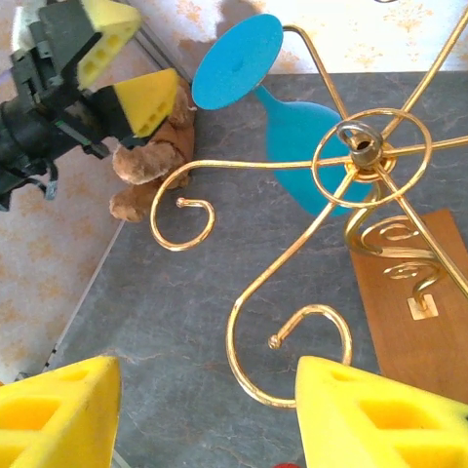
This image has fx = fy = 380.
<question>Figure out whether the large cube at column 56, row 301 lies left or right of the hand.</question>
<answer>I can't spot any large cube.</answer>
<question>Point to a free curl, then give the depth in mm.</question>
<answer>column 311, row 341, 487 millimeters</answer>
